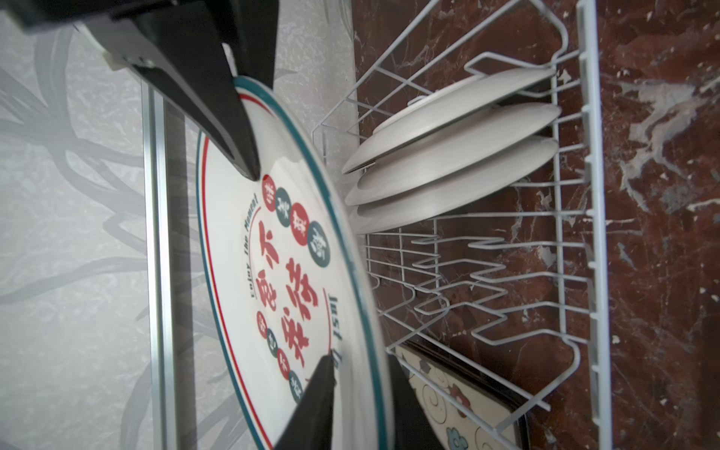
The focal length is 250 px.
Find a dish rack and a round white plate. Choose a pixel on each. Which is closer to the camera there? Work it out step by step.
Dish rack: pixel (408, 261), depth ~ 44.3 cm
Round white plate: pixel (471, 139), depth ~ 15.9 cm
Compare the depths: 15.9 < 44.3
Closer to the camera: round white plate
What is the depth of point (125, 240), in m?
0.43
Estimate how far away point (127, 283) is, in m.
0.42
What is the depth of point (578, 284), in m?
0.23
